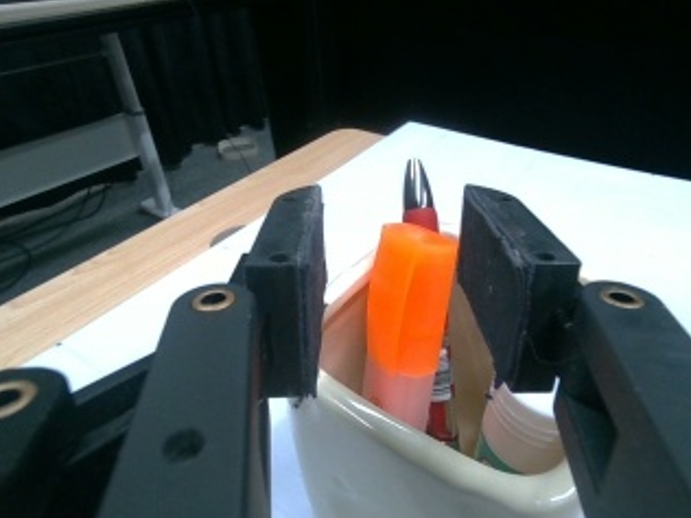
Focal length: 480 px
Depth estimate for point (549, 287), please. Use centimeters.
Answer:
Roughly 7.9 cm.
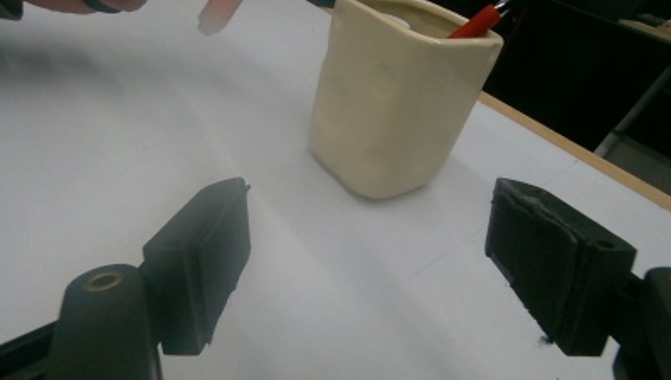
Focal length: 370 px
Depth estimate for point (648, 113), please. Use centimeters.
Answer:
Roughly 127.5 cm.
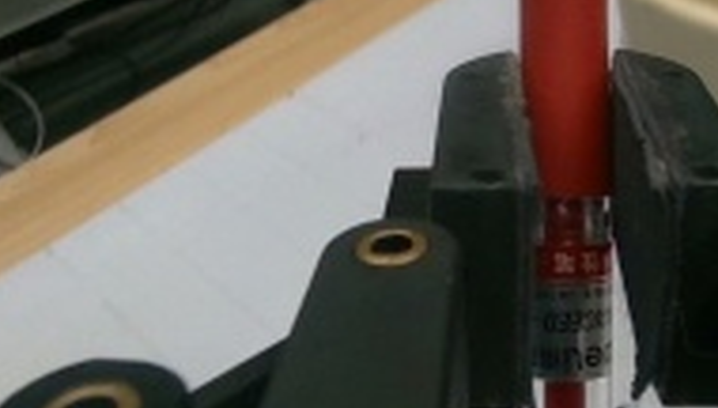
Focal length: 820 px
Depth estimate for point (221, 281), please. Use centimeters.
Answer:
Roughly 31.0 cm.
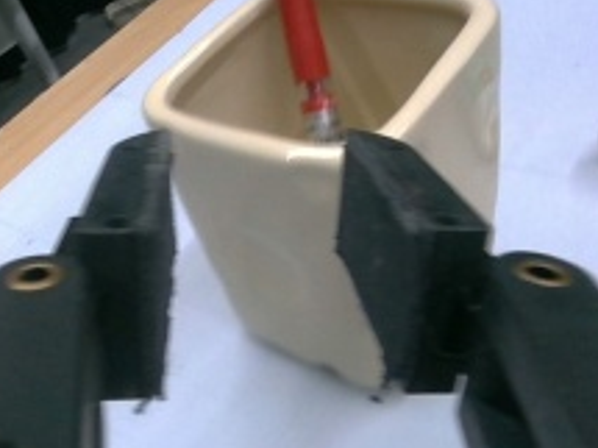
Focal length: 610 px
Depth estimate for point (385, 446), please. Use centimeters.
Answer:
Roughly 19.9 cm.
